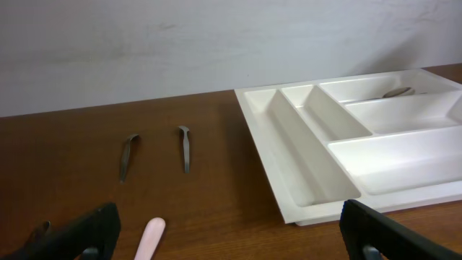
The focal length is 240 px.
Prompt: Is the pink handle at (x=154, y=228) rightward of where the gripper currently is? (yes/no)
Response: No.

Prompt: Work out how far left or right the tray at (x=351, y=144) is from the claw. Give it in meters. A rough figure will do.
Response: Right: 0.17 meters.

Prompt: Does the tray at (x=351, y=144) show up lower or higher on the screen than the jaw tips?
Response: Higher.

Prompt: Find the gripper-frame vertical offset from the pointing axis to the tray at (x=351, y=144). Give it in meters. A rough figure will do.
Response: Down: 0.09 meters.

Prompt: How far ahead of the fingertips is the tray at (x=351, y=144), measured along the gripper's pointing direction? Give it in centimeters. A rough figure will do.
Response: 21 centimeters.

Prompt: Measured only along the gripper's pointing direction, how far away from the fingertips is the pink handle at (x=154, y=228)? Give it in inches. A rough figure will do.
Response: 5 inches.

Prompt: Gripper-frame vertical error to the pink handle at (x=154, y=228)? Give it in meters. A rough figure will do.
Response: Down: 0.15 meters.

